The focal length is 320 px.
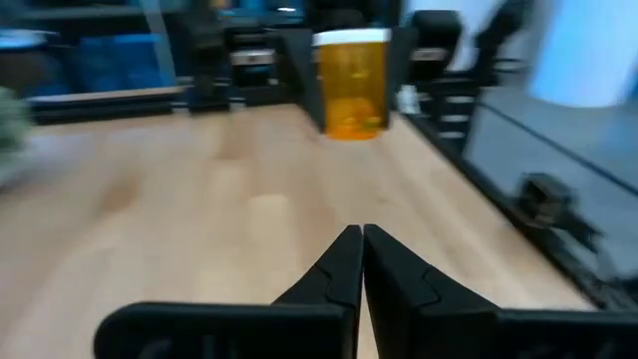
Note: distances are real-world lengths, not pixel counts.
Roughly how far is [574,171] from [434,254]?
7.447 feet

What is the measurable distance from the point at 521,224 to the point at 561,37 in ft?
10.719

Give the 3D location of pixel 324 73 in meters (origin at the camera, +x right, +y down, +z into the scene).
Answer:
(0.002, -0.071, 0.208)

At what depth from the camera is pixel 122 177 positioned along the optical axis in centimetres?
44.4

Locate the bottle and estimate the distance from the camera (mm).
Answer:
(351, 82), 202 mm

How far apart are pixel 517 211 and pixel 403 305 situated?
352mm

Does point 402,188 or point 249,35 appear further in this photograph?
point 402,188

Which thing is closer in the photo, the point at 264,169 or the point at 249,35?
the point at 249,35

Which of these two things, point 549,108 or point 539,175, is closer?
point 539,175

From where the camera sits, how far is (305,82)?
226mm

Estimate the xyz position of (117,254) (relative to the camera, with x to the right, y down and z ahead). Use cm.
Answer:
(-20.7, 7.3, 32.3)

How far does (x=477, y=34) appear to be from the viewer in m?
0.699

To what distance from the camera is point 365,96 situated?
0.678 feet

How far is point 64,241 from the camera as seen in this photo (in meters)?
0.339

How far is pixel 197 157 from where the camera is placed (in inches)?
19.18

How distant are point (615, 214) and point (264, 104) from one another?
196.5 cm

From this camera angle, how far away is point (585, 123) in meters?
2.606

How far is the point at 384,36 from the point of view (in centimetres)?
19.7
